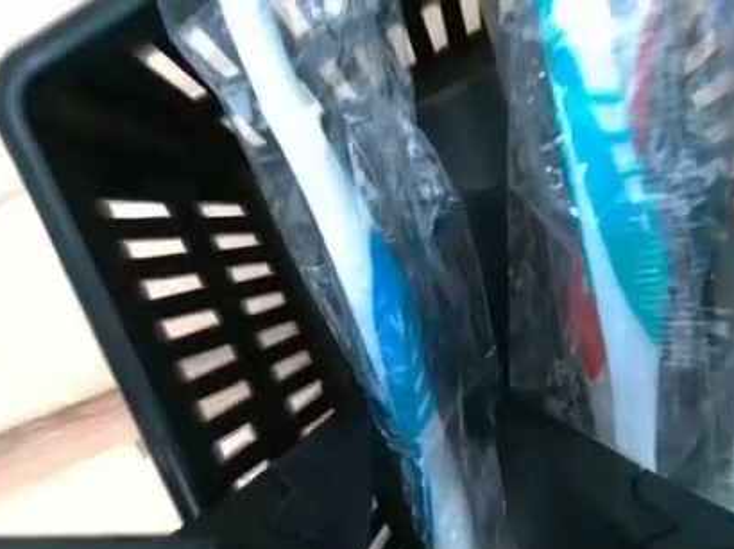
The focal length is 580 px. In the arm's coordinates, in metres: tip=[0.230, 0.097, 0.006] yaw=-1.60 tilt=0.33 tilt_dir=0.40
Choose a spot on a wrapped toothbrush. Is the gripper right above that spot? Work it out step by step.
Wrapped toothbrush: at (409, 374)
Spot straight below the gripper: (439, 429)
Offset right in the picture ≈ -0.002 m
Offset up in the picture ≈ 0.013 m
Picture right, in the arm's axes = (cos(yaw), sin(yaw)) = (cos(-1.60), sin(-1.60)) = (-0.029, -1.000)
Picture up, in the arm's axes = (-sin(yaw), cos(yaw)) = (1.000, -0.029)
Move = offset right · picture right + offset up · picture up = -0.002 · (-0.029, -1.000) + 0.013 · (1.000, -0.029) = (0.013, 0.002) m
New position = tip + move = (0.230, 0.097) + (0.013, 0.002) = (0.243, 0.099) m
Distance to move = √(0.013² + 0.002²) = 0.013 m
Lined up (within 0.02 m)? 0.013 < 0.02, so yes
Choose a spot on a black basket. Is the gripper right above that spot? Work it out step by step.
Black basket: at (149, 269)
Spot straight below the gripper: (439, 429)
Offset right in the picture ≈ -0.045 m
Offset up in the picture ≈ 0.029 m
Picture right, in the arm's axes = (cos(yaw), sin(yaw)) = (cos(-1.60), sin(-1.60)) = (-0.029, -1.000)
Picture up, in the arm's axes = (-sin(yaw), cos(yaw)) = (1.000, -0.029)
Move = offset right · picture right + offset up · picture up = -0.045 · (-0.029, -1.000) + 0.029 · (1.000, -0.029) = (0.030, 0.044) m
New position = tip + move = (0.230, 0.097) + (0.030, 0.044) = (0.260, 0.141) m
Distance to move = √(0.030² + 0.044²) = 0.053 m
Lined up (within 0.02 m)? 0.053 ≥ 0.02, so no
